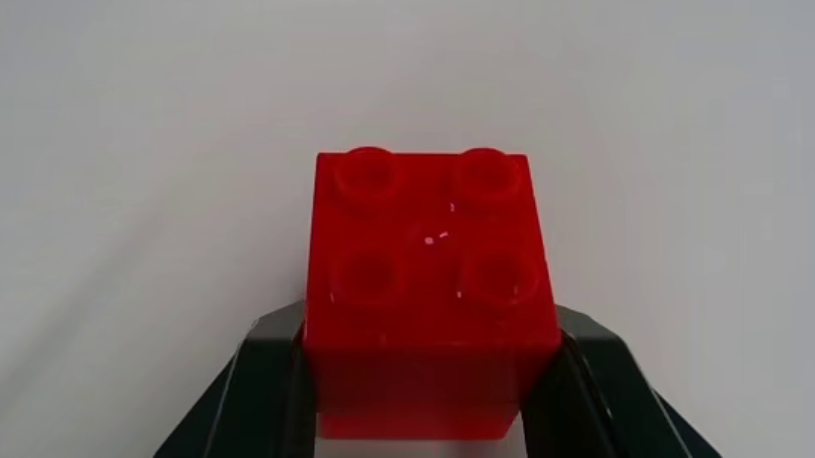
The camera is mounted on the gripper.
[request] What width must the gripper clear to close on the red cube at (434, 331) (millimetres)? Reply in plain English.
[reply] Measured across, the red cube at (434, 331) comes to 31 mm.
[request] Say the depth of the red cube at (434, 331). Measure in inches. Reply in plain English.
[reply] The red cube at (434, 331) is at a depth of 2.9 in.
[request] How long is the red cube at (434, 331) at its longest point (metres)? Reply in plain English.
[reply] Along its longest axis, the red cube at (434, 331) measures 0.043 m.
